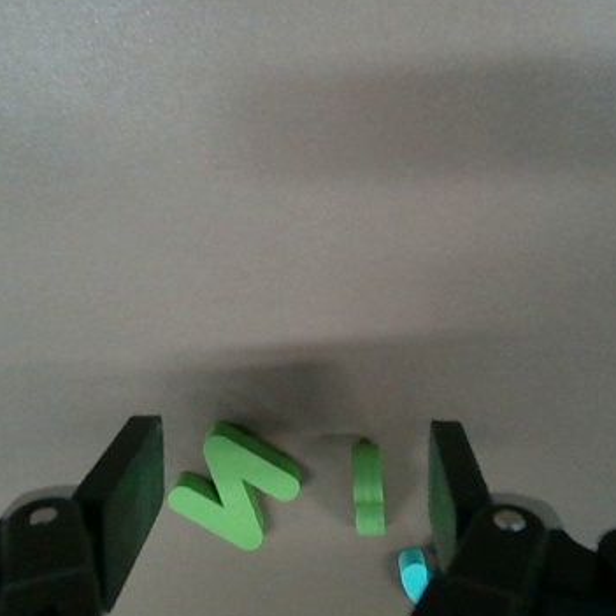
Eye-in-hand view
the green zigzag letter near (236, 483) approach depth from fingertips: 0.034 m
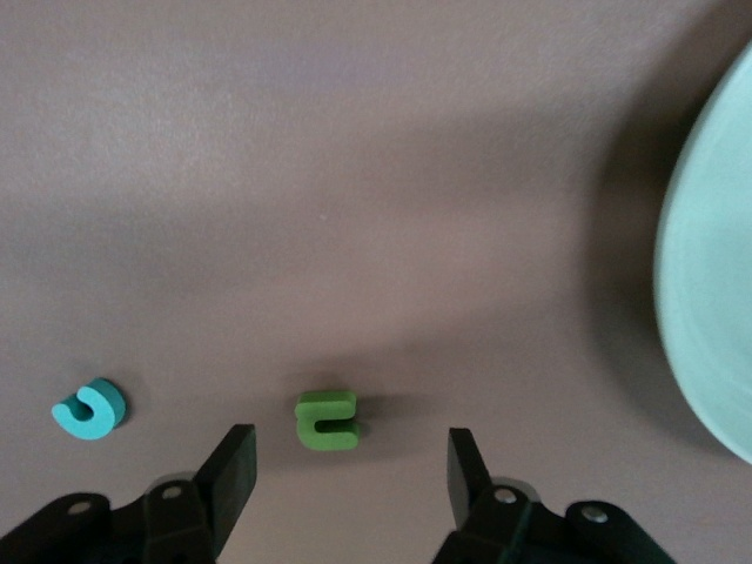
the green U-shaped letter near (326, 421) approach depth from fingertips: 0.023 m
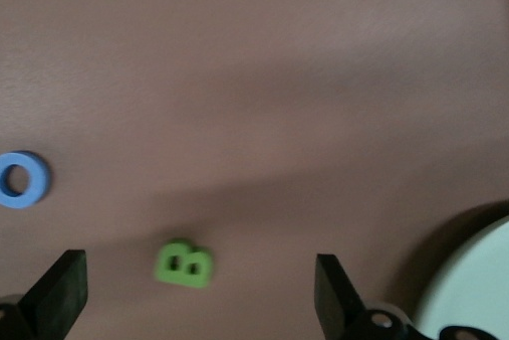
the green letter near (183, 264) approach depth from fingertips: 0.071 m
